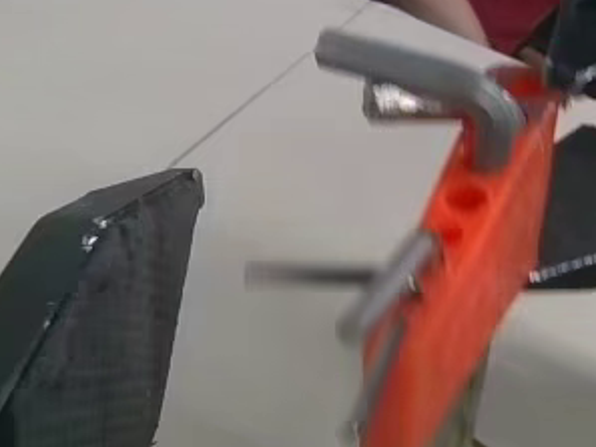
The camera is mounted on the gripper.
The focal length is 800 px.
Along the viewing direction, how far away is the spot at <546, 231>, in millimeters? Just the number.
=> 126
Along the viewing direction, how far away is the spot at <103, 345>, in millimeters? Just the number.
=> 76
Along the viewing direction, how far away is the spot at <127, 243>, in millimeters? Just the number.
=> 81
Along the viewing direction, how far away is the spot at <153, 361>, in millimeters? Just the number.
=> 90
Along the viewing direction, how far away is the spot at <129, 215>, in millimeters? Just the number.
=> 81
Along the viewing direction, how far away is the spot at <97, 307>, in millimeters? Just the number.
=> 74
